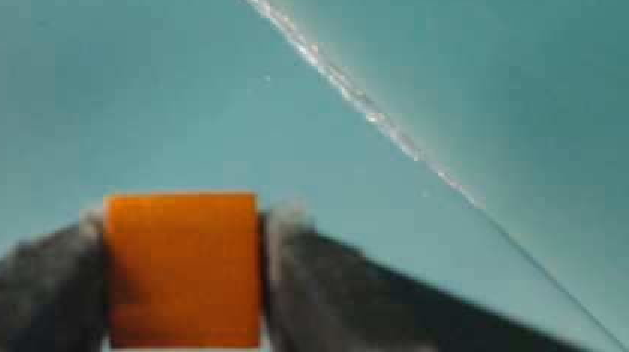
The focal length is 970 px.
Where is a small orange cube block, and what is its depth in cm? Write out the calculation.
Pixel: (184, 251)
Opposite edges: (181, 194), (184, 346)
Apparent size = sqrt((184 - 181)^2 + (346 - 194)^2) = 152 px
True size ≈ 2.2 cm
Depth = focal length * true size / apparent size = 970 * 2.2 / 152 = 14.0 cm
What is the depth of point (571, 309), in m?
0.302
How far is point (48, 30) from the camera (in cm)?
31.3
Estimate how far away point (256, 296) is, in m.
0.138
